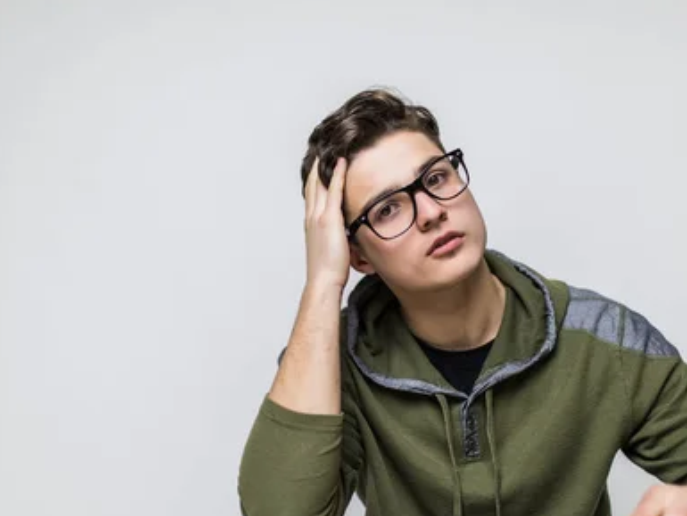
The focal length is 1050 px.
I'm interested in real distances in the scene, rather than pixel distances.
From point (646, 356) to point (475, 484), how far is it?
0.32 m

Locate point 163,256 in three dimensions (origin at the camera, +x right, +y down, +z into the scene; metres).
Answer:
(-0.39, 0.00, 2.31)

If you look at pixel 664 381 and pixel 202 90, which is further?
pixel 202 90

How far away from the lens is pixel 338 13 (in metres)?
2.33

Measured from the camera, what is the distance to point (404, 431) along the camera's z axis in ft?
5.15

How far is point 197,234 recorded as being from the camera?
2303mm

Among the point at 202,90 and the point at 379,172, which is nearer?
the point at 379,172

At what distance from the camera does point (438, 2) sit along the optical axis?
7.61 feet

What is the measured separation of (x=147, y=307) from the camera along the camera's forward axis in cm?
230

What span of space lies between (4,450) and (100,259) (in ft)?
1.56

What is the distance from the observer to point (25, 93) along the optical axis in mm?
2371

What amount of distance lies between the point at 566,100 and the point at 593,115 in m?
0.06

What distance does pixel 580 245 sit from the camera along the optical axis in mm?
2226

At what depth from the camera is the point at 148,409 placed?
2.30 meters

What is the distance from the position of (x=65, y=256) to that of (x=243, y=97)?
53cm

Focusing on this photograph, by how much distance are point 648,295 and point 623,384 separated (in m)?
0.70

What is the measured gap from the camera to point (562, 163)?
2.24 meters

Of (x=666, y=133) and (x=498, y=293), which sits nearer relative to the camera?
(x=498, y=293)

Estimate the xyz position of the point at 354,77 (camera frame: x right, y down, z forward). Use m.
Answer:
(0.02, -0.39, 2.30)

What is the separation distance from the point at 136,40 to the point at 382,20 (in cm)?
55

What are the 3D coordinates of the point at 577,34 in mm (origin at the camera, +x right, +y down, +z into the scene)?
(503, -480, 2281)
